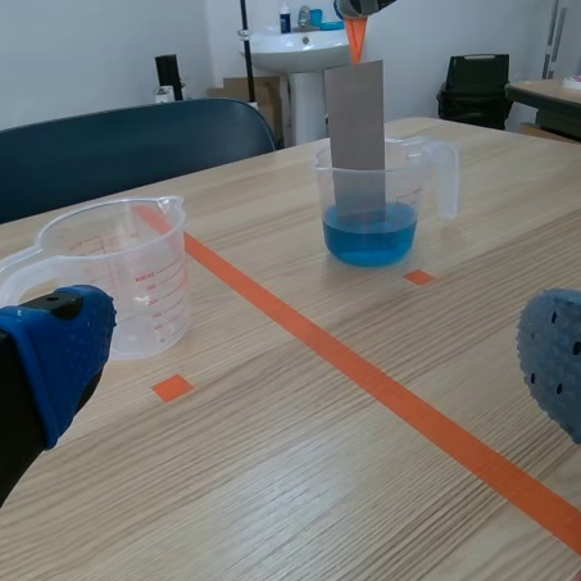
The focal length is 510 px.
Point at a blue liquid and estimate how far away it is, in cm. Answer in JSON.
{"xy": [373, 237], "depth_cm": 40.9}
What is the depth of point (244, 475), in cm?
25.2
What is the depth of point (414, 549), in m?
0.211
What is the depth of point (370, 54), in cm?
205.2
